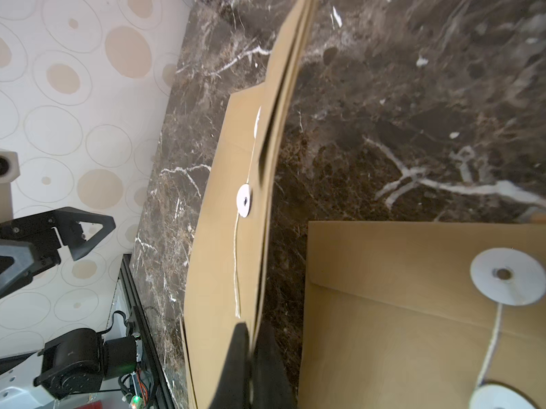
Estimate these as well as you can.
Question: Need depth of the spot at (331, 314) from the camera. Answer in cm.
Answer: 18.3cm

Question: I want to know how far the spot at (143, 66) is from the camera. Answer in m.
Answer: 0.564m

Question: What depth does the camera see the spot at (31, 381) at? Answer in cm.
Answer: 30.8cm

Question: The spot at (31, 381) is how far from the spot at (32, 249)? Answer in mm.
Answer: 296mm

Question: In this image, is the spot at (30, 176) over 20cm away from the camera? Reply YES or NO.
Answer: YES

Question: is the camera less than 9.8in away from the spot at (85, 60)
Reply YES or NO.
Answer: NO

